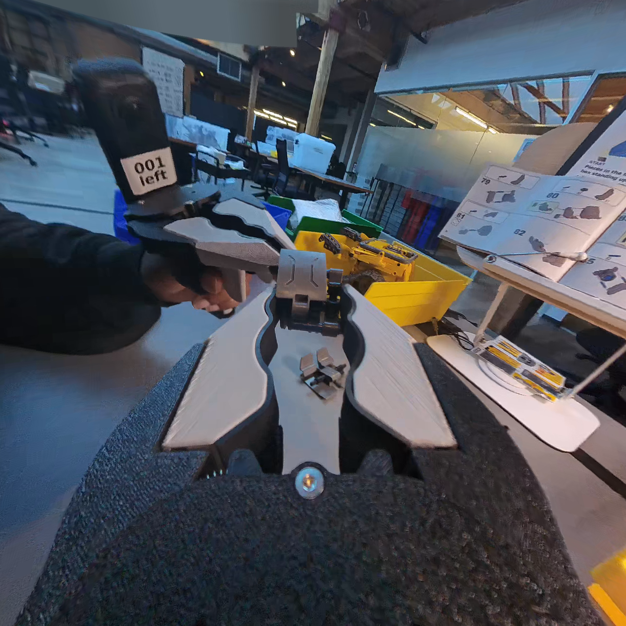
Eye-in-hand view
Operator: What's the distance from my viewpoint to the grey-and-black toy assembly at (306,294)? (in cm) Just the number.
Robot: 12.4
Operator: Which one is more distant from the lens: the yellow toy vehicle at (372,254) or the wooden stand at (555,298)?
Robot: yellow toy vehicle
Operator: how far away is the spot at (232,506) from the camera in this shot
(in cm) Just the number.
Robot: 4.8
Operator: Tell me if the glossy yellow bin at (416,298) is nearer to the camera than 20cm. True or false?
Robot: False
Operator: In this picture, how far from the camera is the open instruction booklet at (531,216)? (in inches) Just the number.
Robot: 14.1
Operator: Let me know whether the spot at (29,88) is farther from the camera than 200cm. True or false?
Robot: True
